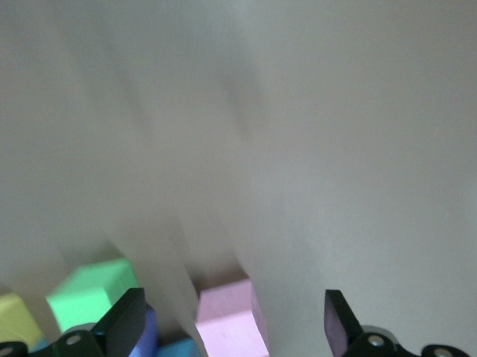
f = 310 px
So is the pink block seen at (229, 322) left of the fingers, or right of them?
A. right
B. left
B
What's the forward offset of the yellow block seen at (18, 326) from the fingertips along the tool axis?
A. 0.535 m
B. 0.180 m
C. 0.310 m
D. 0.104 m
B
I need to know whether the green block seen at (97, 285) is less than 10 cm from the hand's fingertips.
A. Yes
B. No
B
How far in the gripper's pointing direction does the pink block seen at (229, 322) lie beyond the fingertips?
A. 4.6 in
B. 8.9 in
A
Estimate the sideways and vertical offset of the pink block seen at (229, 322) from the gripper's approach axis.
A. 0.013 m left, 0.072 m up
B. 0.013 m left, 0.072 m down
B
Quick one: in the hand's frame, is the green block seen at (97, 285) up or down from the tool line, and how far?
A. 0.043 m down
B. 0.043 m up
A
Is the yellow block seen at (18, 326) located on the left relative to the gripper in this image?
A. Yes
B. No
A
